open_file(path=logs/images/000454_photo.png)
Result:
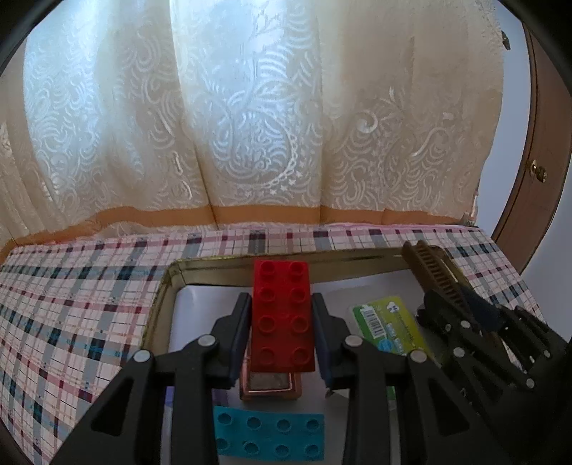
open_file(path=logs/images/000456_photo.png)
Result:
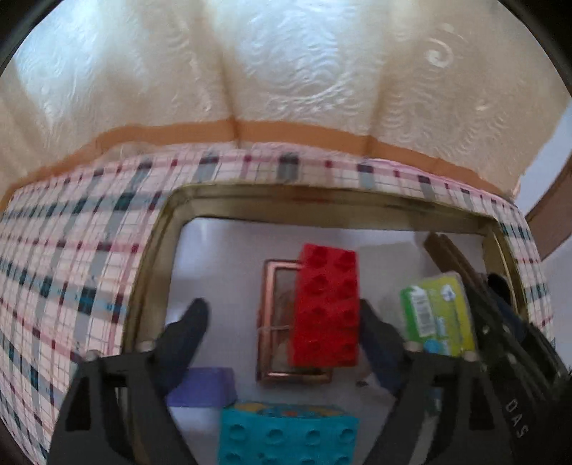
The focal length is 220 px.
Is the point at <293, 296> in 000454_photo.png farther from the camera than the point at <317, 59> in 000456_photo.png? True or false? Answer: False
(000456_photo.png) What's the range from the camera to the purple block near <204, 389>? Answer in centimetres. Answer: 7.6 cm
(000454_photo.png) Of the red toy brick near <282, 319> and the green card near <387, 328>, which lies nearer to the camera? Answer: The red toy brick
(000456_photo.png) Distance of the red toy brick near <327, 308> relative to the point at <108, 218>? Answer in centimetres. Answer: 22.2 cm
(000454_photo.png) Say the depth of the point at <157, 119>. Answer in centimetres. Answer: 18.0 cm
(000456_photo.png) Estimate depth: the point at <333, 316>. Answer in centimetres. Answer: 9.4 cm
